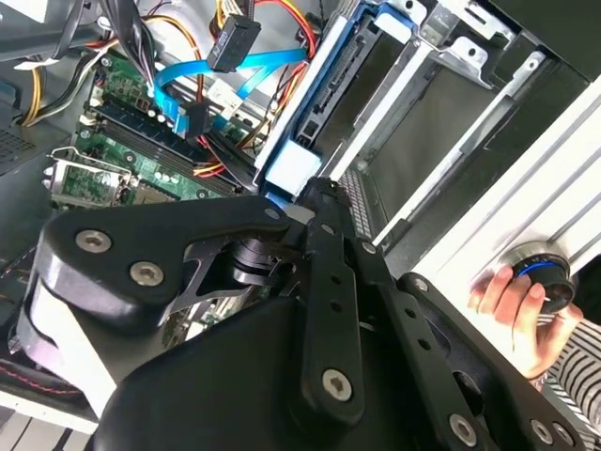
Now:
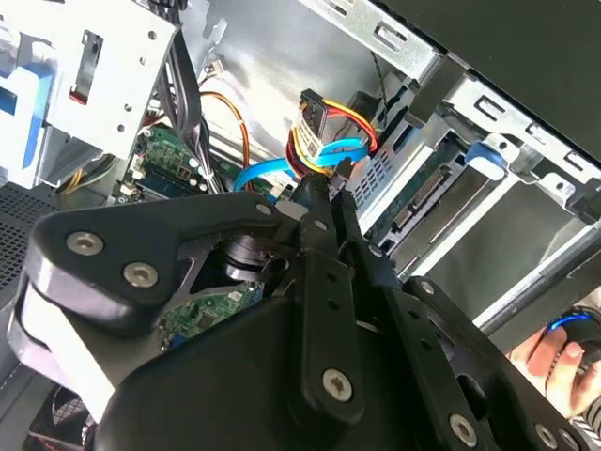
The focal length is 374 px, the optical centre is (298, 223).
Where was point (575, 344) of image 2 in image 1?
[538, 285]
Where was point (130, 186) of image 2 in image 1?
[88, 116]
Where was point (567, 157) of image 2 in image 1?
[468, 8]
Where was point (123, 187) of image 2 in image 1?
[82, 117]
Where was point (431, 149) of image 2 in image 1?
[345, 20]
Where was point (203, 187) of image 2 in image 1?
[161, 118]
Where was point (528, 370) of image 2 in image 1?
[495, 319]
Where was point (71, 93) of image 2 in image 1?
out of view
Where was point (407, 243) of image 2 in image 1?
[330, 127]
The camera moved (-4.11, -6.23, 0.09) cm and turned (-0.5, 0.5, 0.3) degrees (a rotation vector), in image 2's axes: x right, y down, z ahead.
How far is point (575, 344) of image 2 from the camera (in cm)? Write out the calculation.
Match in image 1: (538, 285)
Lens distortion: small
Without the rotation = (538, 285) rotated by (0.5, -0.5, -0.3) degrees = (533, 280)
Parallax in y = 280 - 344 = -64 px
Pixels from centre = 280 - 223 = 57 px
Depth = (focal length × move down - pixels from centre × move ahead) / parallax = (374 × (-6.23) - 57 × 0.09) / (-64) = (-2330.02 - 5.13) / (-64) = -2335.15 / (-64) = 36.5 cm
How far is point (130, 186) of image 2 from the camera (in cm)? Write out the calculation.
Match in image 1: (88, 116)
Lens distortion: small
Without the rotation = (88, 116) rotated by (0.5, -0.5, -0.3) degrees = (83, 113)
Parallax in y = 113 - 186 = -73 px
Pixels from centre = 113 - 223 = -110 px
Depth = (focal length × move down - pixels from centre × move ahead) / parallax = (374 × (-6.23) - (-110) × 0.09) / (-73) = (-2330.02 - (-9.9)) / (-73) = -2320.12 / (-73) = 31.8 cm
